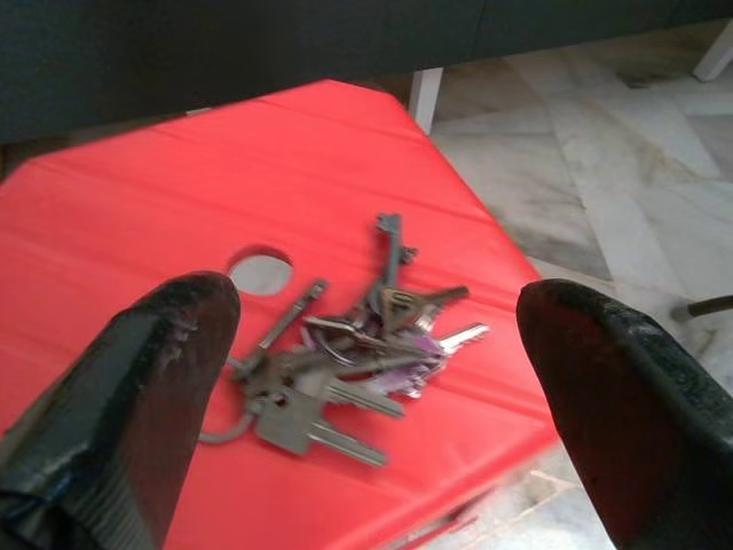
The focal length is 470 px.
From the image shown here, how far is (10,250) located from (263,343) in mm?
140

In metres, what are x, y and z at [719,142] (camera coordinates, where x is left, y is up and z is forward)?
(-0.752, 0.276, 0.968)

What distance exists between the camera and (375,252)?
0.231 m

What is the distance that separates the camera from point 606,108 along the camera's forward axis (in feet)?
3.305

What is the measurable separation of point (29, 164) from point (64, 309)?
0.107 meters

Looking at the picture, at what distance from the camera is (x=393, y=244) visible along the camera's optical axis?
0.227 metres

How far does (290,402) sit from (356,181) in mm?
131

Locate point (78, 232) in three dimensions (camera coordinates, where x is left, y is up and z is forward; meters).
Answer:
(0.145, 0.021, 0.232)

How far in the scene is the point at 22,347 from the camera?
0.197 metres

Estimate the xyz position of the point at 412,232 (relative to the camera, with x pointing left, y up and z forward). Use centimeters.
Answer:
(-2.5, 2.1, 23.9)

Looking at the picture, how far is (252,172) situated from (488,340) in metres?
0.155

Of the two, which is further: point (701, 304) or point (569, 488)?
point (701, 304)

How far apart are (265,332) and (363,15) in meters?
0.525

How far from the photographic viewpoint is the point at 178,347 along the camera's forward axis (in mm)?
69

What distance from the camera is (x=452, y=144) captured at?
0.921 meters

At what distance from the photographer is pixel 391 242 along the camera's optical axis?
0.229 metres

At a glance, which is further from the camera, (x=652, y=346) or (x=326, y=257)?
(x=326, y=257)

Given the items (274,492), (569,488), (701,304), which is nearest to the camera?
(274,492)

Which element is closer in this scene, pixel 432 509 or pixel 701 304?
pixel 432 509

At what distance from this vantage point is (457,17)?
2.083 ft

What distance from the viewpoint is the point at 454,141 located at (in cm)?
92.5

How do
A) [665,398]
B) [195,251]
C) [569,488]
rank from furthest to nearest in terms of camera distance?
[569,488]
[195,251]
[665,398]

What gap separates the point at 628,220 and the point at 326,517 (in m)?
0.865
